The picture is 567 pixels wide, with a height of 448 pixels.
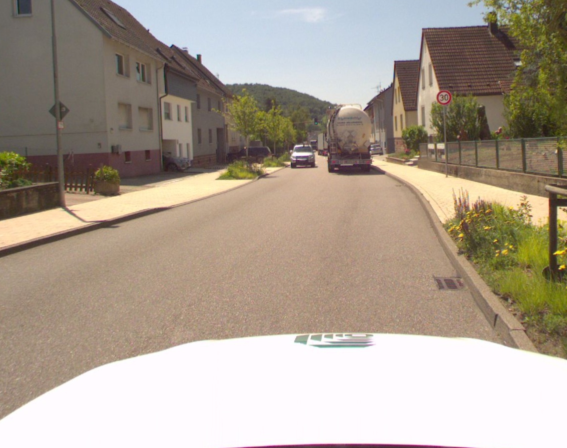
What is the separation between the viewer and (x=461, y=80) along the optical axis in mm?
29219

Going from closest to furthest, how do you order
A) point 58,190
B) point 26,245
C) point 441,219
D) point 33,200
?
point 26,245 < point 441,219 < point 33,200 < point 58,190

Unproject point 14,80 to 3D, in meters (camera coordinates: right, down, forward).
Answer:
(-12.80, -6.90, 23.83)

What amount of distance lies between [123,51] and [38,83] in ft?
14.2

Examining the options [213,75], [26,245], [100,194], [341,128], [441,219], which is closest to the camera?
[26,245]

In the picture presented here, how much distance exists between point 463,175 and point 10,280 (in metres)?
15.2

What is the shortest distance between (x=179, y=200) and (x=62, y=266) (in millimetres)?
7714

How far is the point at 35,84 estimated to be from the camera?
23.8 m

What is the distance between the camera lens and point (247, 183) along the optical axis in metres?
21.5

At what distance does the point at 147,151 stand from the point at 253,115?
694 cm

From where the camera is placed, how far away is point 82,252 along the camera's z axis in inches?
307

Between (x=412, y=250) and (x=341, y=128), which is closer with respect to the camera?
(x=412, y=250)

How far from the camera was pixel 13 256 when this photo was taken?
25.5 ft

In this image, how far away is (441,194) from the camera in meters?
13.0

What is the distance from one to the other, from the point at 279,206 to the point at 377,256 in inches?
235

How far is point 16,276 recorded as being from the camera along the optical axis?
256 inches

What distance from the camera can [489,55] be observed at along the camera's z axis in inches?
1185

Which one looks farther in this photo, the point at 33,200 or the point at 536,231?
the point at 33,200

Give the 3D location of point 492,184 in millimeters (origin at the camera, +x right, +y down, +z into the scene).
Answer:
(6367, -1160, 14213)

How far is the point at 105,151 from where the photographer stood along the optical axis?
78.6 ft

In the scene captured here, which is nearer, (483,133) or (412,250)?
(412,250)

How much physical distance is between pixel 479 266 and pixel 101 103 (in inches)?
862

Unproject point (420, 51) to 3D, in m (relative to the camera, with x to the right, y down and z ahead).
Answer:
(10.17, -12.57, 33.74)
